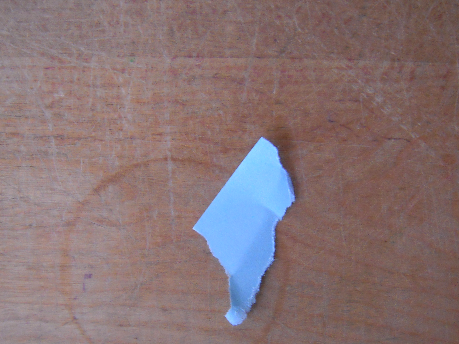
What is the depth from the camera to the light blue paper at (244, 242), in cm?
20.9
